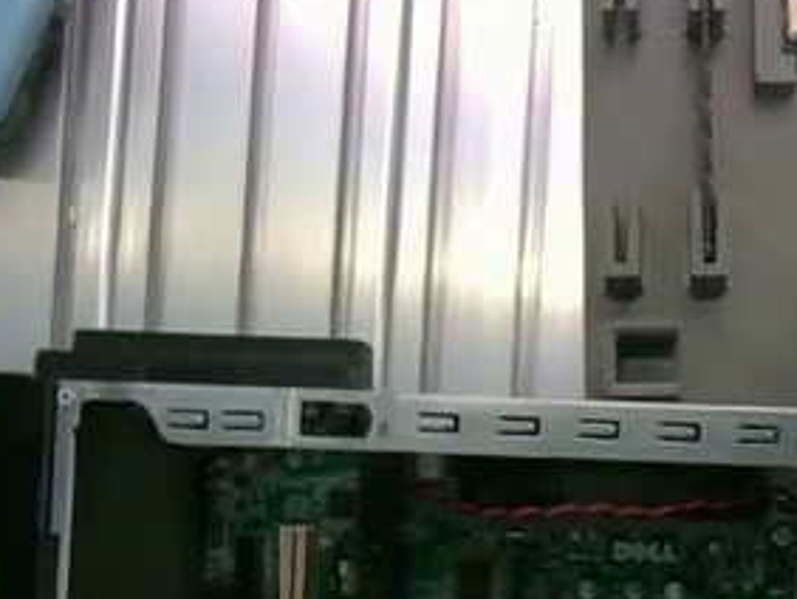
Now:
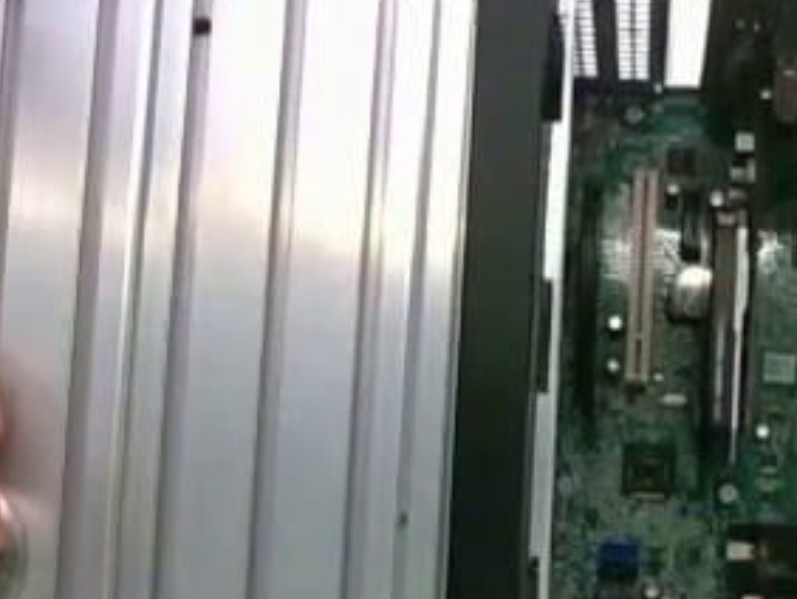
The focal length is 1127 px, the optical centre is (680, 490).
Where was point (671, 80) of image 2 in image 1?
hidden
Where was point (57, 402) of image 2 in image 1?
out of view
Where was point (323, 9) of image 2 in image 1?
out of view
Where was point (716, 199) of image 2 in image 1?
[371, 547]
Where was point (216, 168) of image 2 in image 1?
out of view
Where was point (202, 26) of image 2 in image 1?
out of view
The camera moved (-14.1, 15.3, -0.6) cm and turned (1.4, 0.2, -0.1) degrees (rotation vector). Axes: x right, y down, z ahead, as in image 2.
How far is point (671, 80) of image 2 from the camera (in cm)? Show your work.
In image 1: hidden, so can't triangulate
Estimated depth ~ 46.3 cm
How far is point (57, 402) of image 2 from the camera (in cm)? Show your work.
In image 1: out of view, so can't triangulate
Estimated depth ~ 47.2 cm
